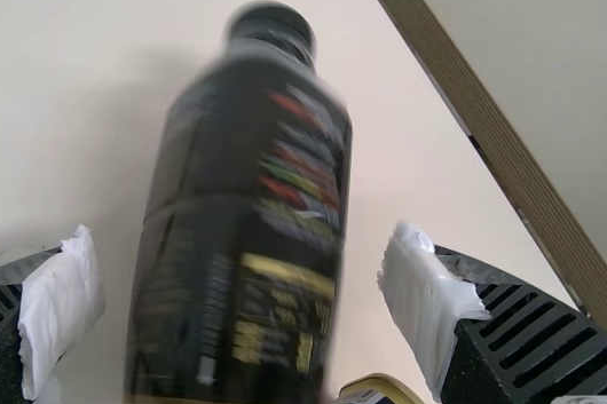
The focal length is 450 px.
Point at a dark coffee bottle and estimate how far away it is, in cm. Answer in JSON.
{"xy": [236, 283], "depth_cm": 10.6}
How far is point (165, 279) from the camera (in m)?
0.111
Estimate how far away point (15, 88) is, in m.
0.202
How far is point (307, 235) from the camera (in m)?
0.117
